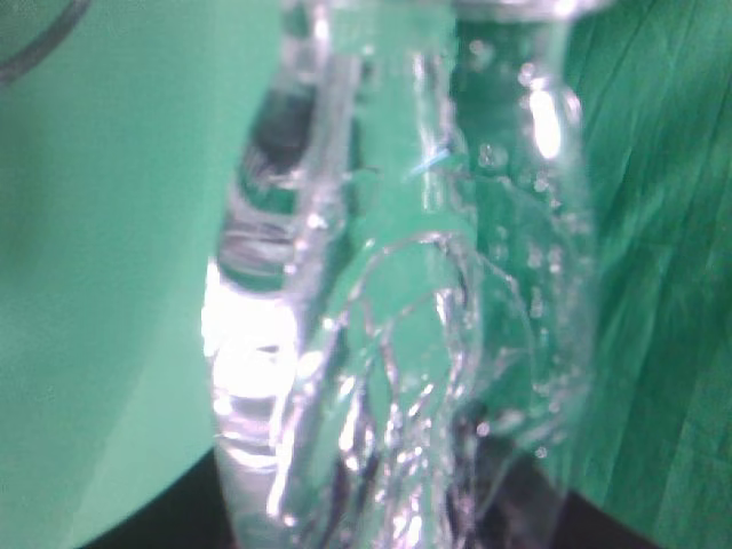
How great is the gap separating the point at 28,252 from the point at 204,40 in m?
0.087

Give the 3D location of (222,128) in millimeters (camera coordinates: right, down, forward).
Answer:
(-53, -45, 204)

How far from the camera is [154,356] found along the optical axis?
0.202 m

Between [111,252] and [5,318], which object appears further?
[111,252]

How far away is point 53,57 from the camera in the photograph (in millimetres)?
144

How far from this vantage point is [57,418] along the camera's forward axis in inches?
6.78

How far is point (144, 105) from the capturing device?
17.2cm

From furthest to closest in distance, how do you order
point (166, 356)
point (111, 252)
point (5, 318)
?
point (166, 356) > point (111, 252) > point (5, 318)

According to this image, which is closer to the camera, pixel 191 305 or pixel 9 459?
pixel 9 459

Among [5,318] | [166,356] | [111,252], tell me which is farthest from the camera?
[166,356]

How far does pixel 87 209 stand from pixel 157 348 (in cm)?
6.1

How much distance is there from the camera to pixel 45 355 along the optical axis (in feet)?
0.533

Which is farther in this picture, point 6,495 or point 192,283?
point 192,283

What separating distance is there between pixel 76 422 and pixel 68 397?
11mm

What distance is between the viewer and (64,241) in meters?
0.159

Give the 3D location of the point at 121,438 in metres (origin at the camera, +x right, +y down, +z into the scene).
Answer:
(-0.086, 0.064, 0.198)

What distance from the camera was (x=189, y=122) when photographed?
0.189m

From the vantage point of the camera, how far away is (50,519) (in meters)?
0.178

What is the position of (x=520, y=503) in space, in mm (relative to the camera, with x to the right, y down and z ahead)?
(20, 32, 73)

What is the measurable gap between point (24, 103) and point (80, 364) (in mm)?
79

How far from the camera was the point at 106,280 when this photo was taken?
0.575ft

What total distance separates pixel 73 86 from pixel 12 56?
1.7cm

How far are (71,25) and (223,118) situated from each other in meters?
0.062
